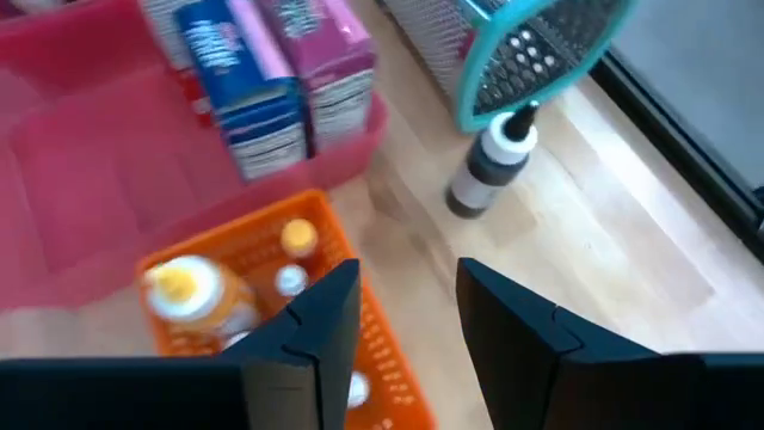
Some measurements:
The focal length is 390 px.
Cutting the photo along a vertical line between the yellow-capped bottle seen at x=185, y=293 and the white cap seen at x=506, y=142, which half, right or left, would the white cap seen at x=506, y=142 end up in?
right
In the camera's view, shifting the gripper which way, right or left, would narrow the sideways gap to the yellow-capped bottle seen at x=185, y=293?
left
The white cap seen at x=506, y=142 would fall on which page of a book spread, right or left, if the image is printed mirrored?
left
